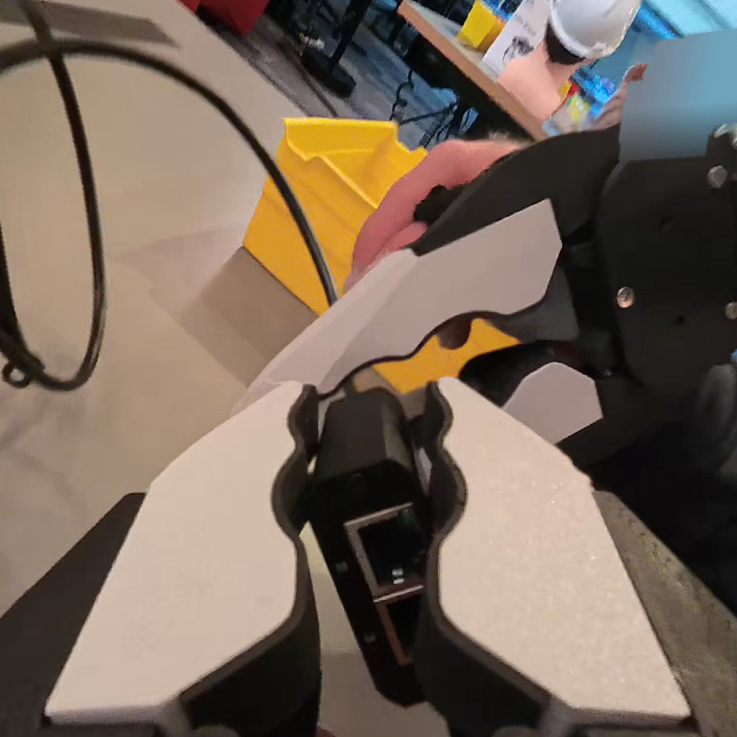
Query: Which is at a greater distance from the camera, pixel <511, 98> or pixel <548, 583>?
Result: pixel <511, 98>
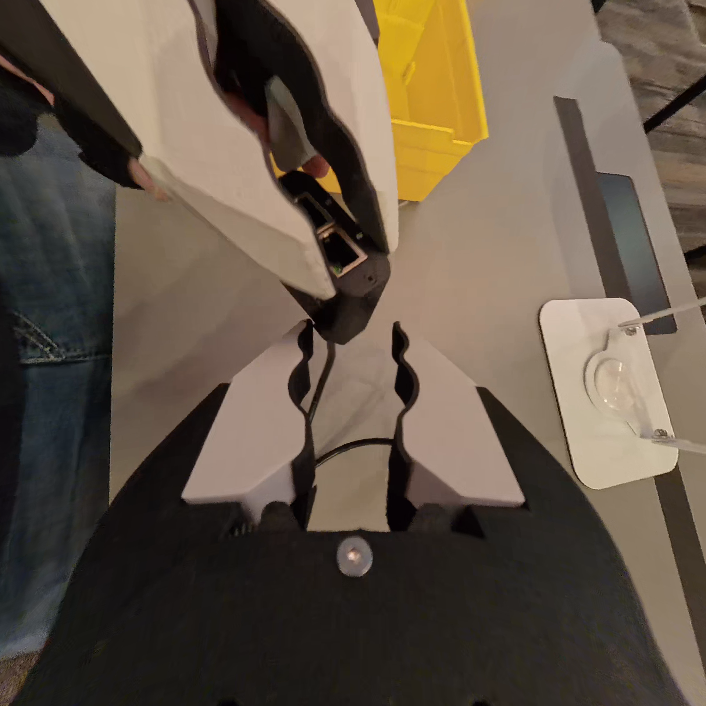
Query: Which is at a greater distance from the camera, pixel <695, 86> or pixel <240, 498>?
Result: pixel <695, 86>
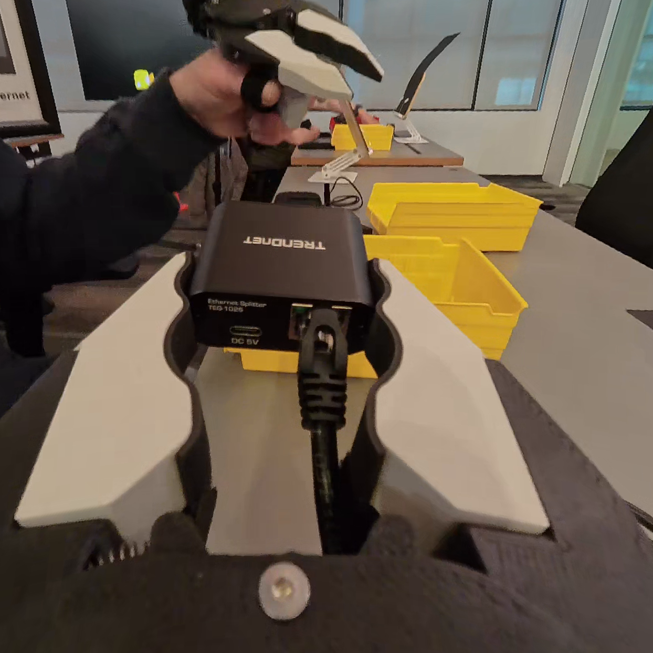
Query: Which is at a greater distance from the camera, pixel <497, 497> or pixel <491, 92>?
Result: pixel <491, 92>
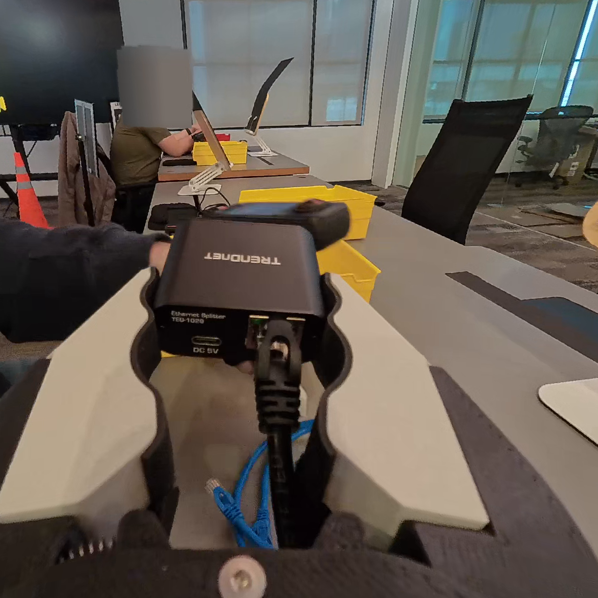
Query: Which is at a greater distance from the camera, pixel <34, 447> or pixel <33, 112>?
Result: pixel <33, 112>
